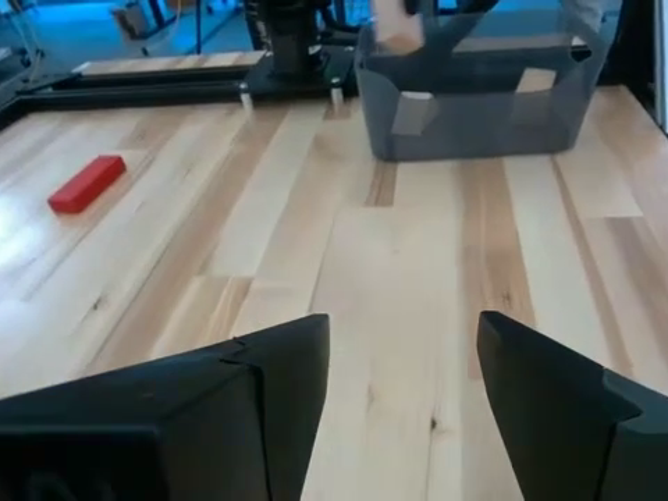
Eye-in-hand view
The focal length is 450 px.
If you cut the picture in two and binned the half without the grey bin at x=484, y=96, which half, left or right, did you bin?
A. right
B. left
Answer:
B. left
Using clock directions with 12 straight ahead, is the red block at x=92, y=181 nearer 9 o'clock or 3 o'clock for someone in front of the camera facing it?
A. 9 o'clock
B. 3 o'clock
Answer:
B. 3 o'clock
